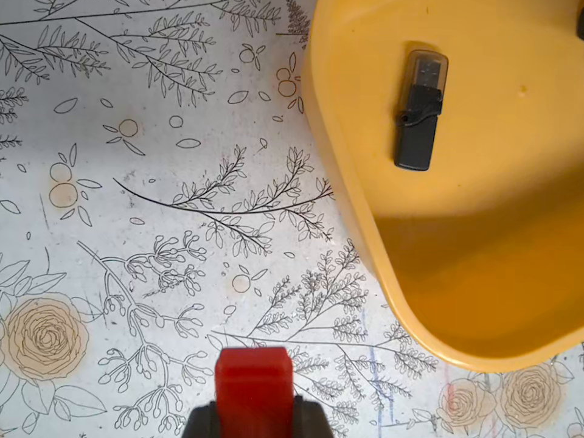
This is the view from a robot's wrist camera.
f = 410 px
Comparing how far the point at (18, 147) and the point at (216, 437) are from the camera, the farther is the point at (18, 147).
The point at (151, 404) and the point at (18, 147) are 13.3 centimetres apart.
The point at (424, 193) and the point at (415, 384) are 9.8 centimetres apart.
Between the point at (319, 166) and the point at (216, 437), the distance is 15.0 centimetres.
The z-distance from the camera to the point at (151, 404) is 20.6 centimetres.
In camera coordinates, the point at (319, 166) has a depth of 20.8 centimetres.
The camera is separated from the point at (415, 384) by 23.9 centimetres.
